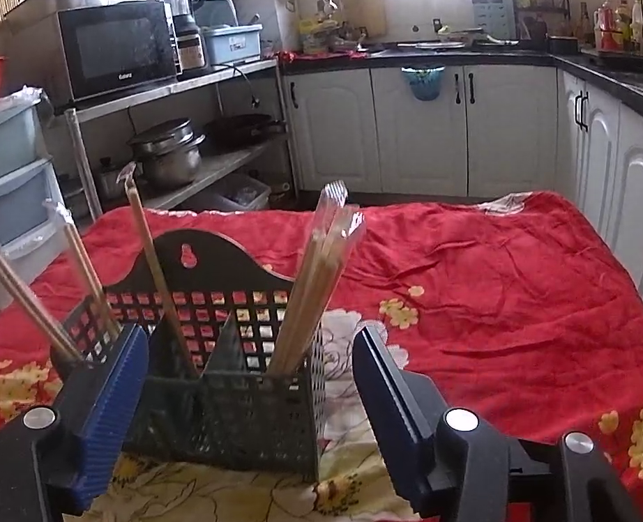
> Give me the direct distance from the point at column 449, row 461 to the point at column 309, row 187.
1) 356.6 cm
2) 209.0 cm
2) 209.0 cm
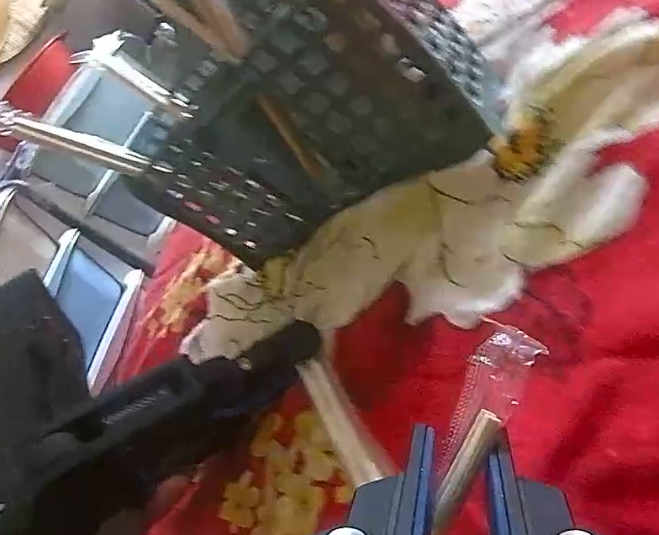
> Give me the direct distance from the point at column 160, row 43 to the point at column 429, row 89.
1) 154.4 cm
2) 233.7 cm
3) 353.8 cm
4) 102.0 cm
4) 102.0 cm
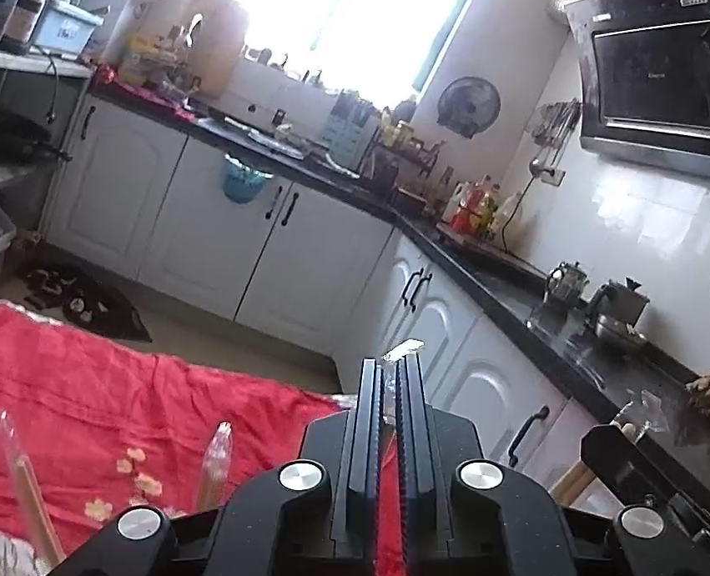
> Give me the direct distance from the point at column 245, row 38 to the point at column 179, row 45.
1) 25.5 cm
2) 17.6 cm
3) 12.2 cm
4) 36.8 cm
4) 36.8 cm
